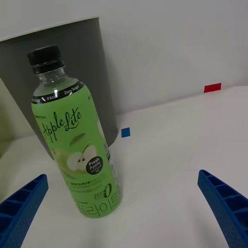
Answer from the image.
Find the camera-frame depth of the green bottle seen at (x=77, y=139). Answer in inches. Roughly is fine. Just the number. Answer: 8
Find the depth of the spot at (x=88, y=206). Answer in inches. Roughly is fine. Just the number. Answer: 10
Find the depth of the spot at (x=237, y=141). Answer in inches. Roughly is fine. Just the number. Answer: 13
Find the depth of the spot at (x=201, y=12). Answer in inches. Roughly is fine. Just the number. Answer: 17
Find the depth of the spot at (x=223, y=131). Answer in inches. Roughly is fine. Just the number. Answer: 14
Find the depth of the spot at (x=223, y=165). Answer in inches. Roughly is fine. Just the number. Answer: 11
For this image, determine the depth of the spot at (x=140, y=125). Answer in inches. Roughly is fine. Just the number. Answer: 18
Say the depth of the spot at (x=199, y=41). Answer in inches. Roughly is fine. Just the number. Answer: 18
